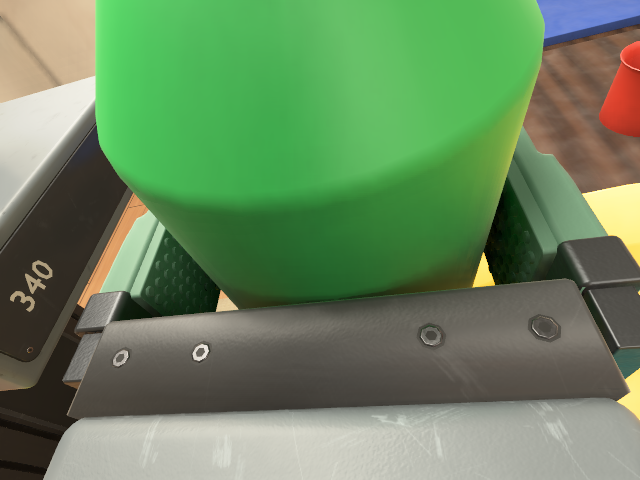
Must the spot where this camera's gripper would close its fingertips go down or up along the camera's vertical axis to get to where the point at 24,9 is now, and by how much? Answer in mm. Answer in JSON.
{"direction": "up", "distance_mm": 1363}

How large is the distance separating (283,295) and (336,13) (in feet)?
0.162

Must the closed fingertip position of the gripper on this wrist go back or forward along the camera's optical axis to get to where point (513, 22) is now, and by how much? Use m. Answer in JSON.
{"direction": "back", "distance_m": 0.079}

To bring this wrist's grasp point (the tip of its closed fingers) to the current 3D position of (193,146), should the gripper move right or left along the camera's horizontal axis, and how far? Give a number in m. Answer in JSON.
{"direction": "left", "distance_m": 0.023}

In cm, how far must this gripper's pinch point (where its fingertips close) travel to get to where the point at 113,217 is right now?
27.4

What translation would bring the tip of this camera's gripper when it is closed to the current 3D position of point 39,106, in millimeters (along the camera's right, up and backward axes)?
(-285, 113, -225)

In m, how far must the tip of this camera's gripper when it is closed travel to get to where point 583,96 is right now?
0.586

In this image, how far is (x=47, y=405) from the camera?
1.723 ft

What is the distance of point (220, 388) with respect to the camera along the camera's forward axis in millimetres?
63

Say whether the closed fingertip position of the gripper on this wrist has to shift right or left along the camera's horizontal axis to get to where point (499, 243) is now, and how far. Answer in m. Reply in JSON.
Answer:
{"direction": "right", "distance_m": 0.046}

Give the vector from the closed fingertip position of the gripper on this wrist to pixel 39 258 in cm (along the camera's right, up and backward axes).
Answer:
(-20.1, -3.3, -11.8)

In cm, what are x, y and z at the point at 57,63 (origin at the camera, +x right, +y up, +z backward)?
(-175.3, 117.9, -236.9)

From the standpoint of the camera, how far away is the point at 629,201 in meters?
0.220

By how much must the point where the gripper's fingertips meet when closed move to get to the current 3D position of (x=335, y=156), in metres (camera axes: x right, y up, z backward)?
(-0.003, -0.009, 0.084)

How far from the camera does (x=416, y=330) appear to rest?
0.062 meters

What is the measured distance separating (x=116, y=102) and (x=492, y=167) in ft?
0.201

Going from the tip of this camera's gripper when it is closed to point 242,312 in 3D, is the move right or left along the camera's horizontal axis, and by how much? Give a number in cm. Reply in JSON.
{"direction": "left", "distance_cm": 2.1}

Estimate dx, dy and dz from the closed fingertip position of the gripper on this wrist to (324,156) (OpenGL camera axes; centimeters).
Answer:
(-0.5, -0.9, 8.4)

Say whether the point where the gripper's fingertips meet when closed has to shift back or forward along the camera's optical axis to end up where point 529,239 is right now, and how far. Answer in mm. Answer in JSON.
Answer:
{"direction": "back", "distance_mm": 50}
